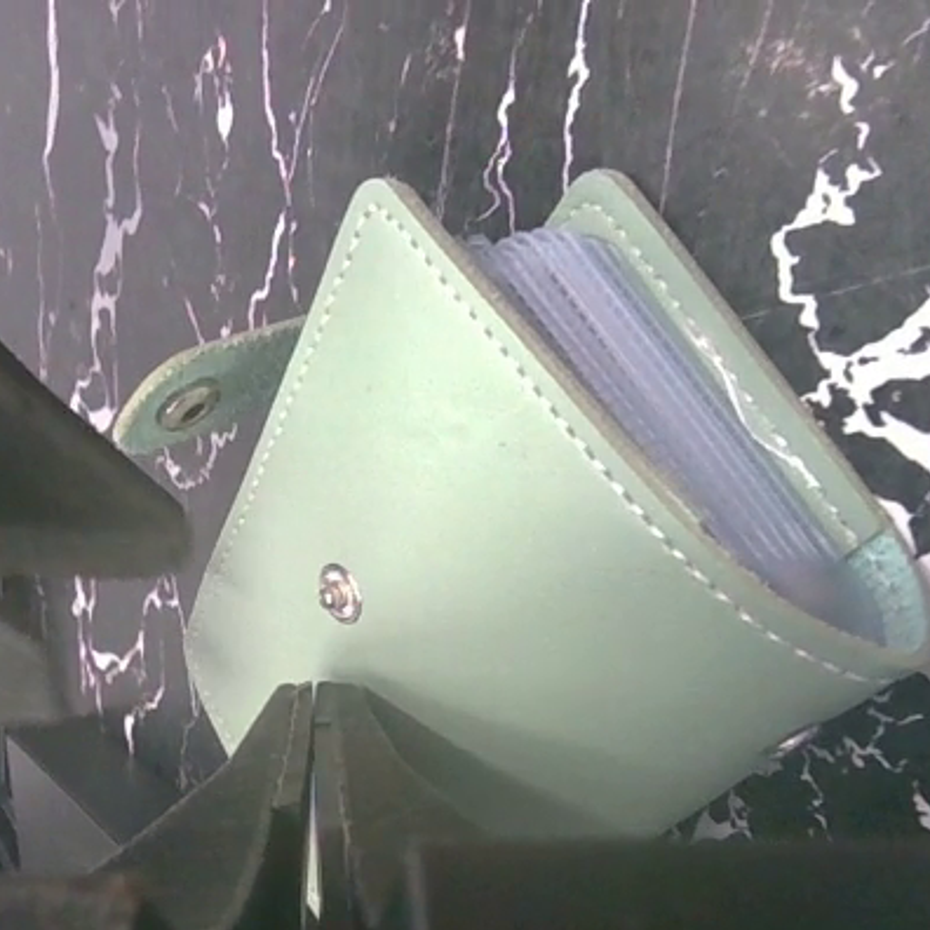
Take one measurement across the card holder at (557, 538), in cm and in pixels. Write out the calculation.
Real span: about 7.6 cm
Edges: (312, 310), (692, 809)
Apparent span = sqrt((692 - 312)^2 + (809 - 310)^2) = 627 px
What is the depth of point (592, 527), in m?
0.10
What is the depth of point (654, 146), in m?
0.12
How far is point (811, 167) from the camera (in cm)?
10.9
